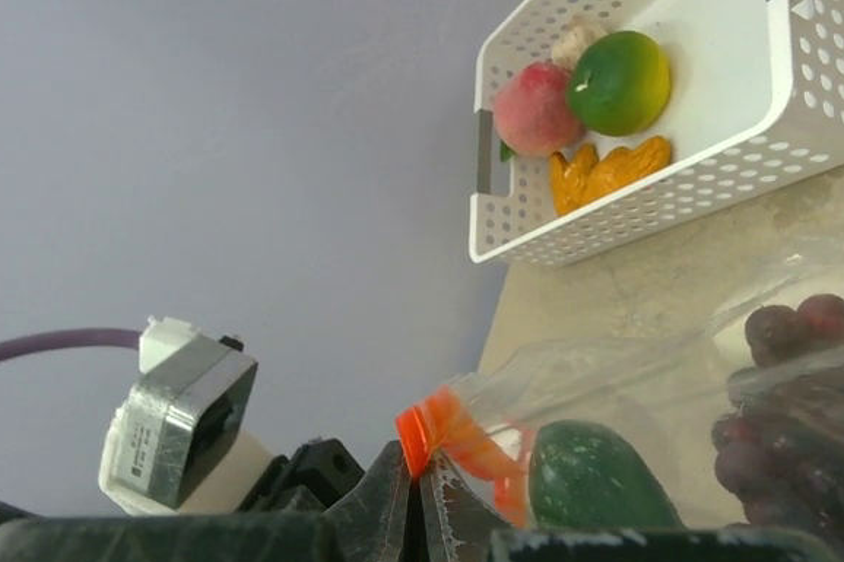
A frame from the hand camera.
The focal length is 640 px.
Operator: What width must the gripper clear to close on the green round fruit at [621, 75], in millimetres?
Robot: approx. 70 millimetres
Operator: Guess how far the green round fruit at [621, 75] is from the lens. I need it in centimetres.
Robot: approx. 44.3 centimetres
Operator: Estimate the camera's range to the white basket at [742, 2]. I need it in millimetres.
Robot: approx. 412 millimetres
